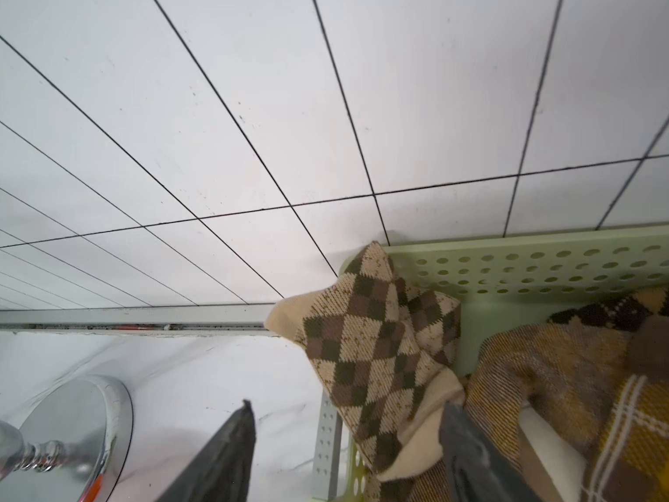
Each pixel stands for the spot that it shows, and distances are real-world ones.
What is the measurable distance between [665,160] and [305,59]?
175 mm

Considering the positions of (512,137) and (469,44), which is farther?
(512,137)

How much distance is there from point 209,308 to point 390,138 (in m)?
0.32

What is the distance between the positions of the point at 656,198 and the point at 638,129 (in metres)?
0.06

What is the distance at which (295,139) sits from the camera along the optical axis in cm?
15.7

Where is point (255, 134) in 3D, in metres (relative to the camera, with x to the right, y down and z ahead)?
(-0.042, -0.057, 0.158)

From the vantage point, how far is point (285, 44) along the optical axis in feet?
0.39

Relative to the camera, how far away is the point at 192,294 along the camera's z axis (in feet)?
1.19

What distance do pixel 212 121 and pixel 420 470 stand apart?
8.64 inches

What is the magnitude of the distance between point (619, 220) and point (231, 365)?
0.34 metres

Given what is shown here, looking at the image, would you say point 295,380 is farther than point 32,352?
No

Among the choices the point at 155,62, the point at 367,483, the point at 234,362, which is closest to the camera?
the point at 155,62

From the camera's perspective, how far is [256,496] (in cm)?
24.3

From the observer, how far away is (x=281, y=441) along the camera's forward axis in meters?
0.26

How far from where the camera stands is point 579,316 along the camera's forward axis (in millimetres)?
206

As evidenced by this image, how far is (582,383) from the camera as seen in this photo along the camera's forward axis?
5.83 inches

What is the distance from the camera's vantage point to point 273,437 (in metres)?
0.26

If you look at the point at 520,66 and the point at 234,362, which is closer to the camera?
the point at 520,66

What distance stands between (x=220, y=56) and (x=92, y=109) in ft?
0.28

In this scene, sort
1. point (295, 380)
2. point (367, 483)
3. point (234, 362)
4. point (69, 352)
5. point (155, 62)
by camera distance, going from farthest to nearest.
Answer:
point (69, 352)
point (234, 362)
point (295, 380)
point (367, 483)
point (155, 62)

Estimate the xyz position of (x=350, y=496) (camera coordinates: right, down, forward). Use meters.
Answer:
(0.010, 0.141, 0.179)

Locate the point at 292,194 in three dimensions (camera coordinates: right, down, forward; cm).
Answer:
(-2.7, -3.4, 19.3)

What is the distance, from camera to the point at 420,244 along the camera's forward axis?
0.22 m
